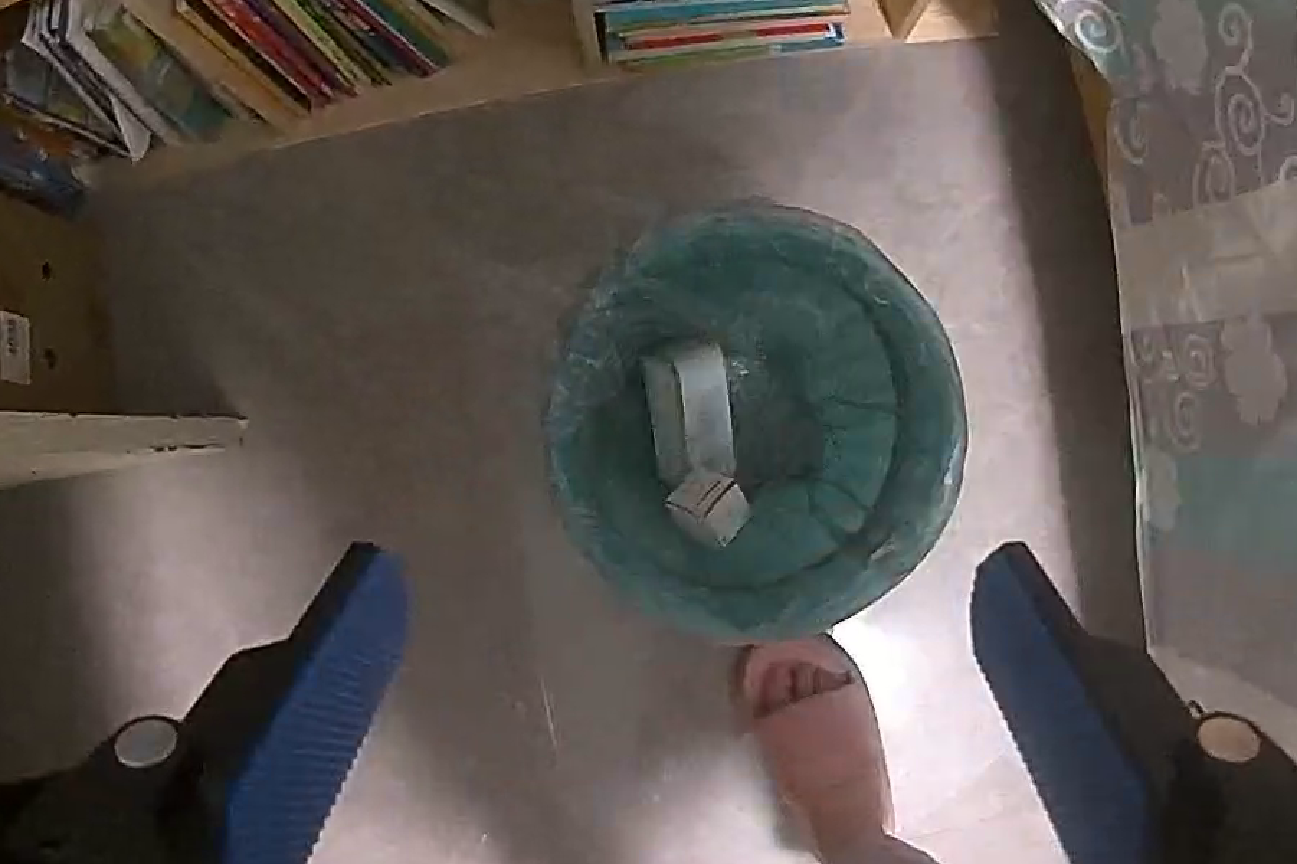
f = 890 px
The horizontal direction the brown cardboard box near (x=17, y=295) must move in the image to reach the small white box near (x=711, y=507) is right.
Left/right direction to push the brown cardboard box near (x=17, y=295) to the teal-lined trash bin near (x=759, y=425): right.
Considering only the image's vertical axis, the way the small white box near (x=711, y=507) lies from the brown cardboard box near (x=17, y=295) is down.
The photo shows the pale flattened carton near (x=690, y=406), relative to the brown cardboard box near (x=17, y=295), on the right.
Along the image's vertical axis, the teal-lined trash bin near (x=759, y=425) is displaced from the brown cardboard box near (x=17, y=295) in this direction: down.
